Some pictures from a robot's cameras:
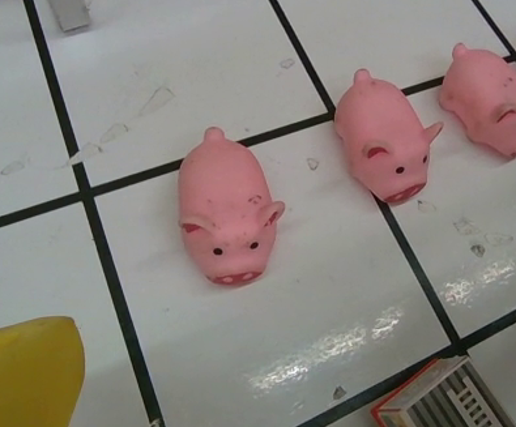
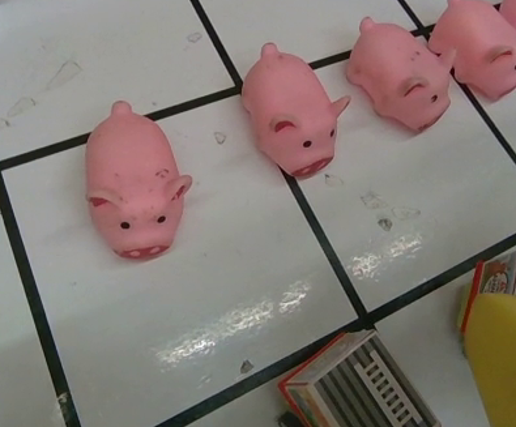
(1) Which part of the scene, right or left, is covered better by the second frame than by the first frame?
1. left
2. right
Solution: 2. right
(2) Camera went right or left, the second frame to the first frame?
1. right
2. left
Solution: 2. left
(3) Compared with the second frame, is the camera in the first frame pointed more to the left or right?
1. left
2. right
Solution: 1. left
